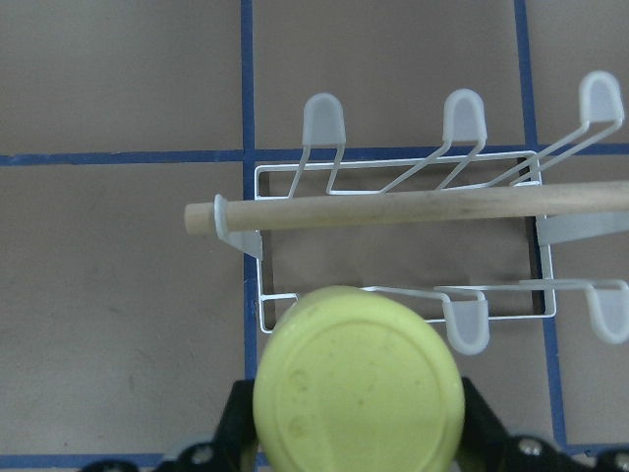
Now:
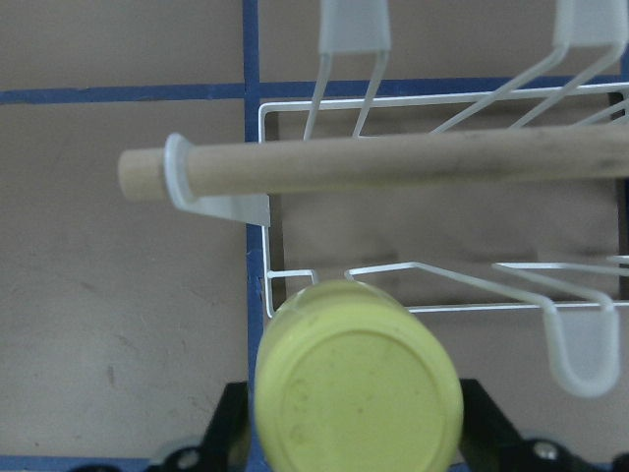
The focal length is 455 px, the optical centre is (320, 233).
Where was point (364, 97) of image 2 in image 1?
[333, 162]
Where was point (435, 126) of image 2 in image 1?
[387, 183]
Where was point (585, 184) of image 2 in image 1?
[502, 226]
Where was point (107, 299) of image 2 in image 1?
[130, 320]
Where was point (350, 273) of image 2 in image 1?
hidden
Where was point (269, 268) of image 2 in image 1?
[262, 293]
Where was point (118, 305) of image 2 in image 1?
[138, 324]
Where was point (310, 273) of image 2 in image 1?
[294, 296]
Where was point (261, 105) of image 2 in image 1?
[257, 167]
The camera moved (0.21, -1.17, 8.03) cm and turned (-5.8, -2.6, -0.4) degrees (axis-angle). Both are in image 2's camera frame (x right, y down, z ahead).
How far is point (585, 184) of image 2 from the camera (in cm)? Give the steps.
In image 1: (502, 226)
Lens distortion: small
Without the rotation = (502, 226) rotated by (5.8, 2.6, 0.4) degrees = (528, 180)
Disparity in x = 528 − 585 = -57 px
Pixels from centre = 528 − 320 = 208 px
Depth = (focal length × move right − pixels from centre × move ahead) / disparity = (455 × 0.21 − 208 × 8.03) / (-57) = (95.55 − 1670.24) / (-57) = -1574.69 / (-57) = 27.6 cm
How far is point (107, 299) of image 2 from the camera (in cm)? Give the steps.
In image 1: (130, 320)
Lens distortion: small
Without the rotation = (130, 320) rotated by (5.8, 2.6, 0.4) degrees = (156, 271)
Disparity in x = 156 − 107 = 49 px
Pixels from centre = 156 − 320 = -164 px
Depth = (focal length × move right − pixels from centre × move ahead) / disparity = (455 × 0.21 − (-164) × 8.03) / 49 = (95.55 − (-1316.92)) / 49 = 1412.47 / 49 = 28.8 cm
